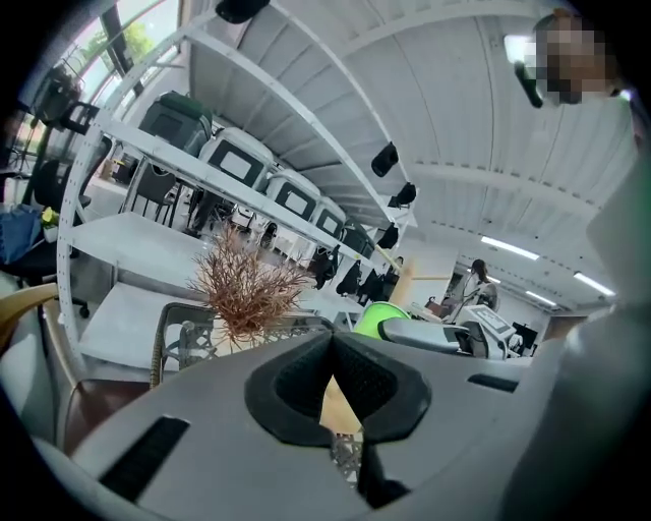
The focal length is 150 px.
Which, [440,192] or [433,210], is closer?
[440,192]

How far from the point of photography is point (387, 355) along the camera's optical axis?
70mm

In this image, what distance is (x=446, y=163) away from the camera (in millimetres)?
1731

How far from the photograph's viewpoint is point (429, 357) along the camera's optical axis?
6.2 cm

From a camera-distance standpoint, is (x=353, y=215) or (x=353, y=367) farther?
(x=353, y=215)

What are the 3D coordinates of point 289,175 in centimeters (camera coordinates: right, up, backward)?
(-19.8, 41.5, -71.0)

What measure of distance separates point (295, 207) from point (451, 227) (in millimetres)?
3941

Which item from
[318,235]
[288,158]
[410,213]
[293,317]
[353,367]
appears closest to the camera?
[353,367]

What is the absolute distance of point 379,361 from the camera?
6.5 cm

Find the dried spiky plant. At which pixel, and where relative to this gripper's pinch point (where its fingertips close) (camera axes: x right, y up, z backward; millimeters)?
[244, 285], offset (-140, 10, -111)

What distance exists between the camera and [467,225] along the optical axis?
2653mm

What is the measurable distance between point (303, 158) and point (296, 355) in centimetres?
111.8

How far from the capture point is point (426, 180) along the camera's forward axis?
222.9 centimetres

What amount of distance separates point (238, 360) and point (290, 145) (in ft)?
3.558

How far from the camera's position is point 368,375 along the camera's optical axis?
0.068 metres

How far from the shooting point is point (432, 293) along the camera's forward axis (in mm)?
3741

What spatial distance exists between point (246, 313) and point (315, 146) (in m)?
0.867

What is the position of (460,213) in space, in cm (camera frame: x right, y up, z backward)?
(264.8, 89.4, -247.0)
